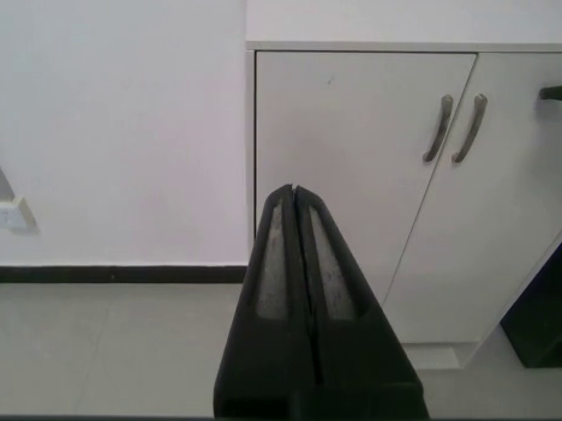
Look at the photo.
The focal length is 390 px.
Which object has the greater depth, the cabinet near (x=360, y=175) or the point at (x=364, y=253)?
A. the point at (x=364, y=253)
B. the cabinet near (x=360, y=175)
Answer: A
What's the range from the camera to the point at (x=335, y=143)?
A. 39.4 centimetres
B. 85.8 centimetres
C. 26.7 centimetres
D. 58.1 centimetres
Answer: D
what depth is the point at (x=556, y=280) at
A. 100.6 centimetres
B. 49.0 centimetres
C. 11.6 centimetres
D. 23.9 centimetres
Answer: A
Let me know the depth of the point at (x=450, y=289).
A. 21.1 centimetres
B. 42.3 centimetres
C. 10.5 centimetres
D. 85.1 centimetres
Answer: D
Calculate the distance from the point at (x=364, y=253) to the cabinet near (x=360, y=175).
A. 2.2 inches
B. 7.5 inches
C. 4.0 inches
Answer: B
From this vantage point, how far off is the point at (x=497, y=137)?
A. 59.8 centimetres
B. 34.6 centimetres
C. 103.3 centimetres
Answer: A
